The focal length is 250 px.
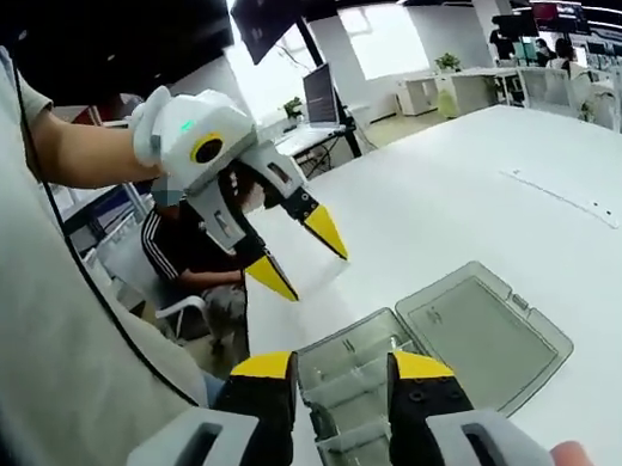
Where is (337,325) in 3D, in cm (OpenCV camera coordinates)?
(3.4, 12.0, 31.0)

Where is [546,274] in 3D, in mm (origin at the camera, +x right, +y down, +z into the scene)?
(288, 49, 207)

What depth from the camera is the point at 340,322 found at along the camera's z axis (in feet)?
1.03

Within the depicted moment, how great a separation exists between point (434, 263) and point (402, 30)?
5.35m

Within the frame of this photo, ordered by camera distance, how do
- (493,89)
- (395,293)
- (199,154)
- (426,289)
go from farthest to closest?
(493,89), (395,293), (426,289), (199,154)

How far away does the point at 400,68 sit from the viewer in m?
3.90

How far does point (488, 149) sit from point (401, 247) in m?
0.42

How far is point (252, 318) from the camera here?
15.34 inches

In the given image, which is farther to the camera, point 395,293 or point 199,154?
point 395,293

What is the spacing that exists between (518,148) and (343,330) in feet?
2.06

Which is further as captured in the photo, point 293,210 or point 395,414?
point 293,210

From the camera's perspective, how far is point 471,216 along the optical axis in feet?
1.18

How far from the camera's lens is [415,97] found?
149.31 inches

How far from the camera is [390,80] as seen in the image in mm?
4019

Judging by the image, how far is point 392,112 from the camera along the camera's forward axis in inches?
171.39

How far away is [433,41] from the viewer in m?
3.56

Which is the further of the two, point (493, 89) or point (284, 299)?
point (493, 89)

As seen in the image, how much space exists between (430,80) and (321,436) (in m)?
4.90

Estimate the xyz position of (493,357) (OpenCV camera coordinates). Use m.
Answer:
(0.169, 0.118, 0.170)

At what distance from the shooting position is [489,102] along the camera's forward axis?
9.483ft

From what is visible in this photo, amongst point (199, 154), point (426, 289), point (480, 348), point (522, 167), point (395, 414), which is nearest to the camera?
point (395, 414)

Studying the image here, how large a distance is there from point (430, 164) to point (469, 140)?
0.20 metres

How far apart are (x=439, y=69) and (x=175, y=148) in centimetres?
470.7
